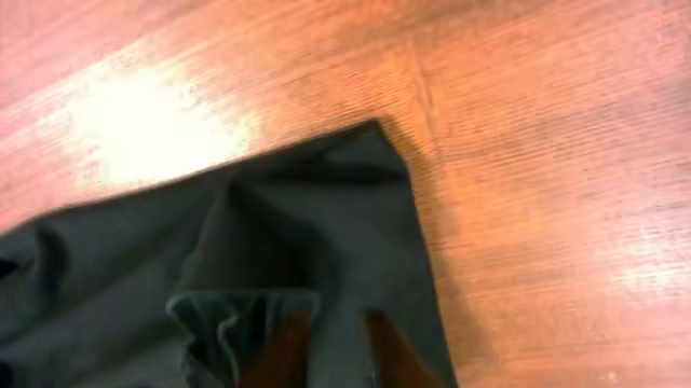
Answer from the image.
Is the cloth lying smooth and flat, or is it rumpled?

Rumpled, with raised folds

How far does pixel (186,19) sit from the spot seen at (243,313) (inches)? Roughly is fine.

It comes to 6 inches.

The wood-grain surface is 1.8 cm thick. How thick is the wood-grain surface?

The wood-grain surface is 1.8 cm thick.

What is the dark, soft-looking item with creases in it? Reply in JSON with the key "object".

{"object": "piece of dark fabric"}

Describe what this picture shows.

A piece of dark cloth lies rumpled on a shiny reddish-brown wood-grain surface, with blurry brownish shapes at the bottom edge.

